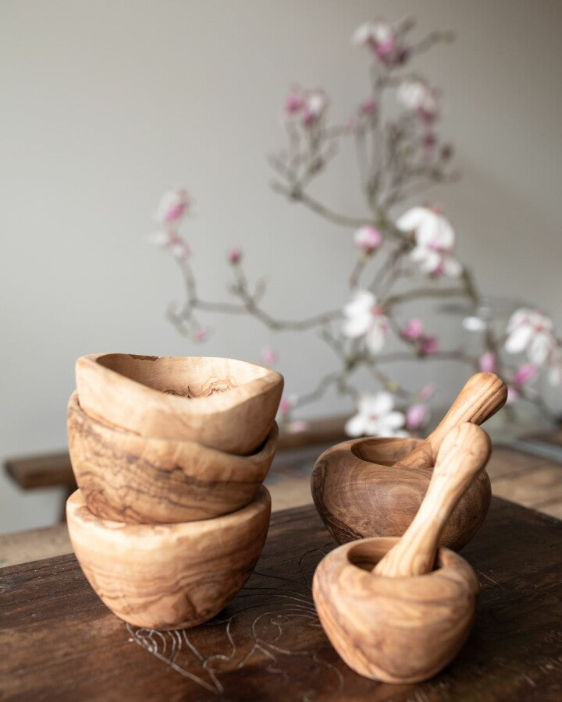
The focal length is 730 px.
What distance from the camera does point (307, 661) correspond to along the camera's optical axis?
496mm

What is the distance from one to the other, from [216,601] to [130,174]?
1064 millimetres

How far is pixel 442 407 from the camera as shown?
1.73 m

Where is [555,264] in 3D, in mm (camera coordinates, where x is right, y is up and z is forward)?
(808, 256, 2141)

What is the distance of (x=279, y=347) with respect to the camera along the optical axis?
1672 millimetres

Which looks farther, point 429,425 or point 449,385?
point 449,385

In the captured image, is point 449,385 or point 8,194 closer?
point 8,194

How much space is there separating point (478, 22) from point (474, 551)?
62.5 inches

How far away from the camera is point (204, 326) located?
5.08 ft

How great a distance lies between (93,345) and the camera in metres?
1.43

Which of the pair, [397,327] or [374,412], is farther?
[397,327]

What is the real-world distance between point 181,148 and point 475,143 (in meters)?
0.85

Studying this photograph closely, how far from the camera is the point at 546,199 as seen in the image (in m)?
2.10

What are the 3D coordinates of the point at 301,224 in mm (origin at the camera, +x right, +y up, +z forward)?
(47, 288, 1649)

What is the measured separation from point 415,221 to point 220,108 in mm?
499

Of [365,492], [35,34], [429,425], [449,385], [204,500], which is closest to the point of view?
[204,500]

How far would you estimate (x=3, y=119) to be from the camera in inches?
50.1

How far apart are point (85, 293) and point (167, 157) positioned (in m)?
0.32

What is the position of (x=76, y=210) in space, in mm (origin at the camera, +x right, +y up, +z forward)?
(-383, 263, 1364)

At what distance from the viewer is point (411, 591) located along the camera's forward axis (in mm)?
444

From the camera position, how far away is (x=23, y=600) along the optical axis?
578 mm

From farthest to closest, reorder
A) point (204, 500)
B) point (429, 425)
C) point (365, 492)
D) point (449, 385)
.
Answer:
point (449, 385) → point (429, 425) → point (365, 492) → point (204, 500)

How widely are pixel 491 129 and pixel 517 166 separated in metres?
0.14
